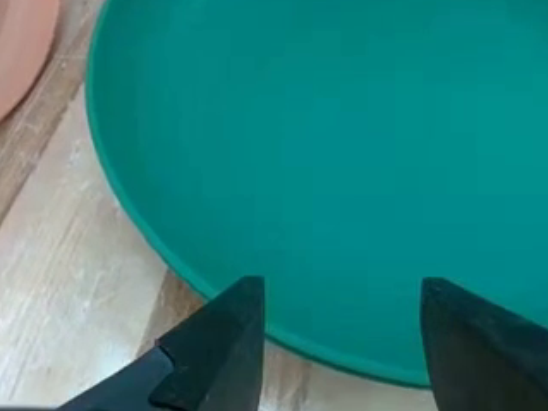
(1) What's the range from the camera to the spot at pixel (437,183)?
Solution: 22 centimeters.
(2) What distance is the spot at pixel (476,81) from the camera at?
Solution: 25 centimeters.
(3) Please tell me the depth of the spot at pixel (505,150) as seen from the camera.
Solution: 23 centimeters.
